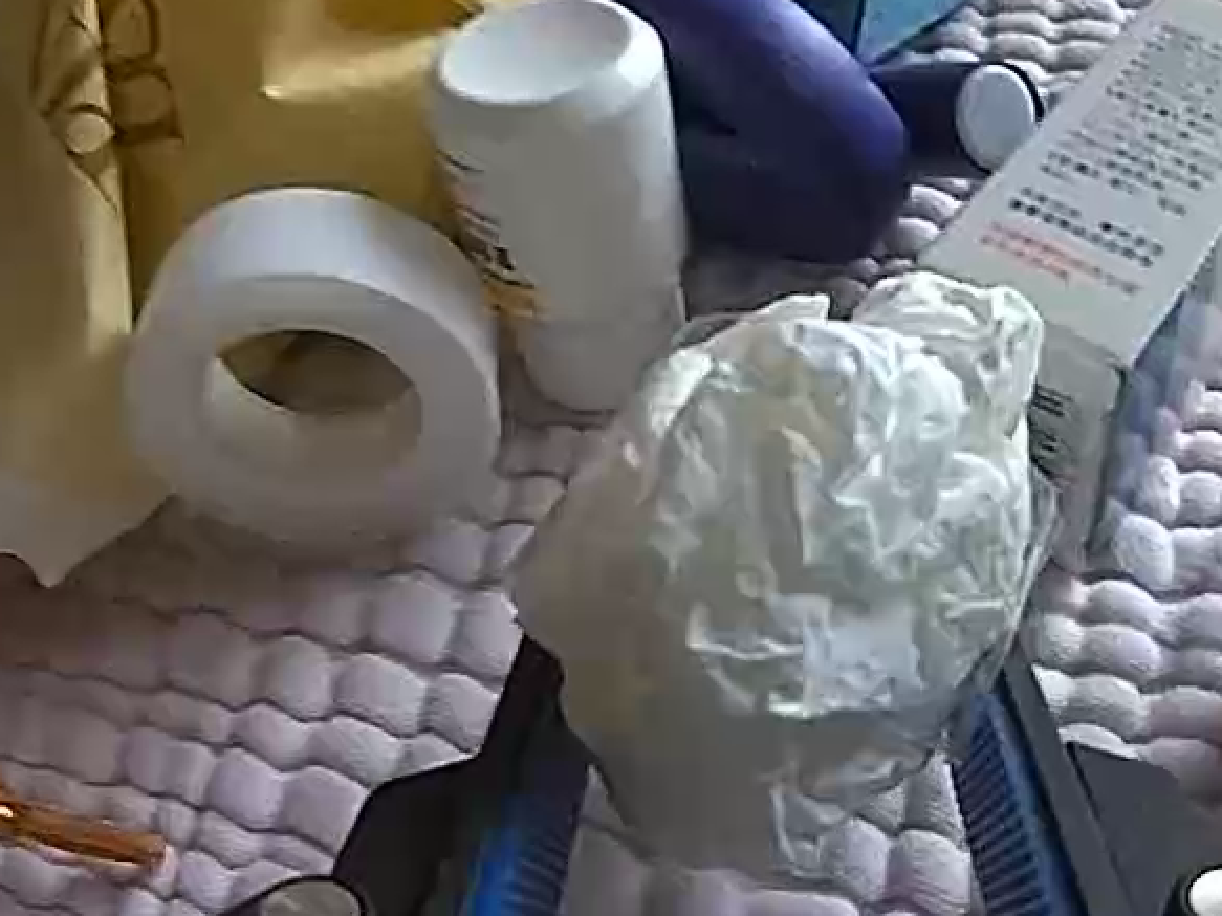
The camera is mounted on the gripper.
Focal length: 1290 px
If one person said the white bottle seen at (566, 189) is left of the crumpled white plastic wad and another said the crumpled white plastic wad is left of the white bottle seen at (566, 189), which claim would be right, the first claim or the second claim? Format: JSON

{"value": "the first claim"}

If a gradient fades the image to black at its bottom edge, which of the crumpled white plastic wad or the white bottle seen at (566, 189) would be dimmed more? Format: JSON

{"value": "the crumpled white plastic wad"}

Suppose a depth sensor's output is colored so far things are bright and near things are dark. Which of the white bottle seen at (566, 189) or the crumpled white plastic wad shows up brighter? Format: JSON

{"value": "the white bottle"}

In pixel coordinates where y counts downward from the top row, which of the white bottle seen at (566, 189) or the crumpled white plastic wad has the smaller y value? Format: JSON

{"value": "the white bottle"}

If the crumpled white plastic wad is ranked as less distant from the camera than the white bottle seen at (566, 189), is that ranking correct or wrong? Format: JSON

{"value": "correct"}

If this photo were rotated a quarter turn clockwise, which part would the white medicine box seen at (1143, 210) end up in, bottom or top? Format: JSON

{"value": "bottom"}

